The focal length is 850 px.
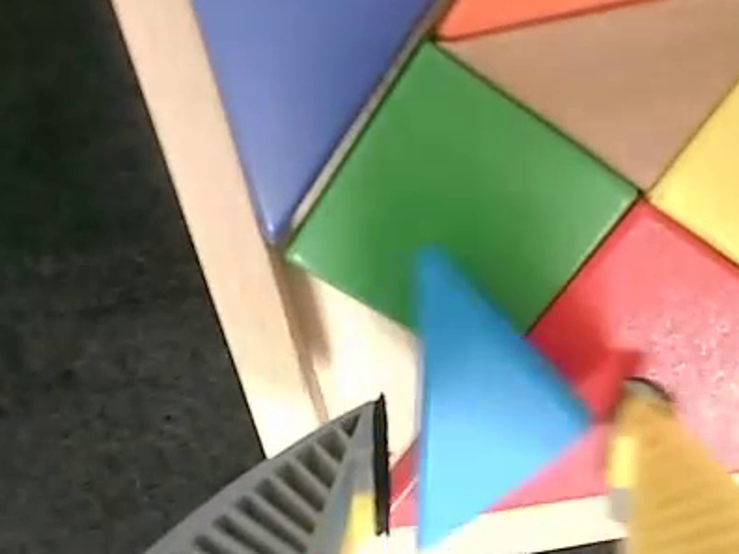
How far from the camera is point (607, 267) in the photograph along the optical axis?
4.63 inches

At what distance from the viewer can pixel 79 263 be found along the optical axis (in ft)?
0.408

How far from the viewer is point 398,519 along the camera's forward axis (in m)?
0.138

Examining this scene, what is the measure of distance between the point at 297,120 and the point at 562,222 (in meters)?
0.038

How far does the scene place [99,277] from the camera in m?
0.125

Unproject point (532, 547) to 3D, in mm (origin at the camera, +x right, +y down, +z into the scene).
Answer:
(27, 45, 140)

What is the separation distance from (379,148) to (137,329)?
0.155 feet

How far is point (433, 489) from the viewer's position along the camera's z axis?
0.402 ft

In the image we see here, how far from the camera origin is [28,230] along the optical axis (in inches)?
4.81

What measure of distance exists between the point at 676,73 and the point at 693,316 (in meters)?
0.035

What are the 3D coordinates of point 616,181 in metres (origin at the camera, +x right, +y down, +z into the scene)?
(0.033, -0.013, 0.113)

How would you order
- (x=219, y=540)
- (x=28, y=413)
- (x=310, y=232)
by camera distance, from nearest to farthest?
(x=219, y=540) < (x=310, y=232) < (x=28, y=413)

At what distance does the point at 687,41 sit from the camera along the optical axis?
0.106m

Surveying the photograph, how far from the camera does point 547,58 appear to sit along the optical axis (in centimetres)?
10.8

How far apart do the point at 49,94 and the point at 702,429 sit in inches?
4.14

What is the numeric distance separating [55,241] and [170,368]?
25 millimetres

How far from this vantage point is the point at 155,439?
5.51 inches

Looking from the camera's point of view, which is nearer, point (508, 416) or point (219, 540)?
point (219, 540)

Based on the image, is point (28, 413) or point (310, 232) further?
point (28, 413)

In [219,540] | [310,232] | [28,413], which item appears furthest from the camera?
[28,413]

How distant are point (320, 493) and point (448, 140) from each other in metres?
0.048

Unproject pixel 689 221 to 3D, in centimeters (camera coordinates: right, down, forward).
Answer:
(4.4, -0.8, 11.4)

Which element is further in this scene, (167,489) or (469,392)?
(167,489)
